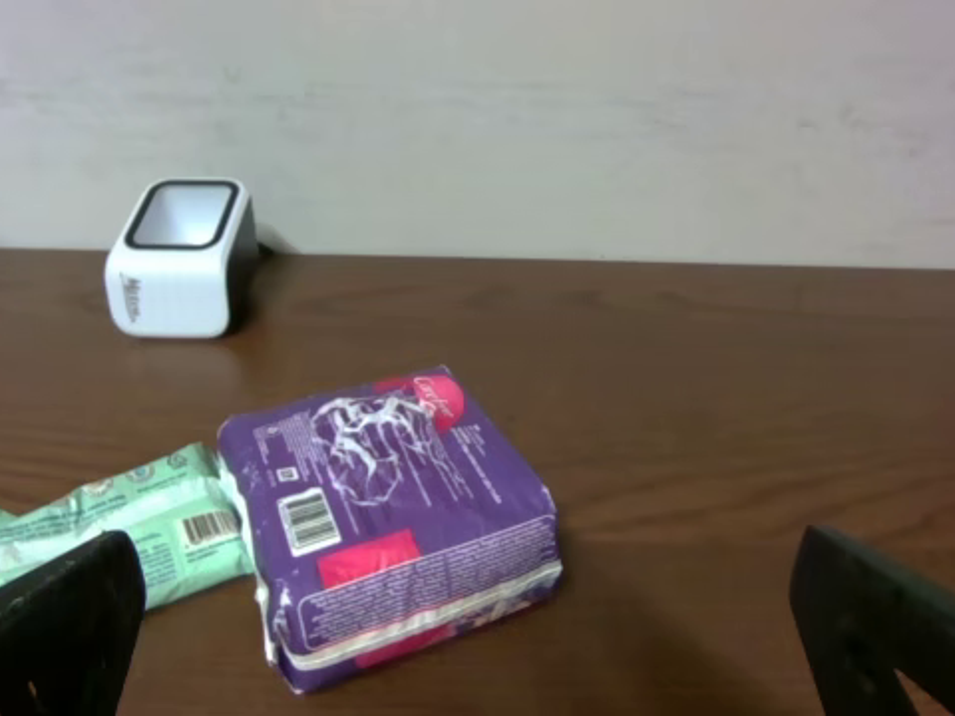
Imagine arms parked at each side of the frame. Which arm, left or right, would need to stretch less to reach the green packet at 166,500?
Answer:
Left.
If the purple pack is tapped gently on its right side as the camera sees it, so it shifts a bit, are the green packet at 166,500 and the purple pack further apart or closer together afterwards?
Answer:
Closer together.
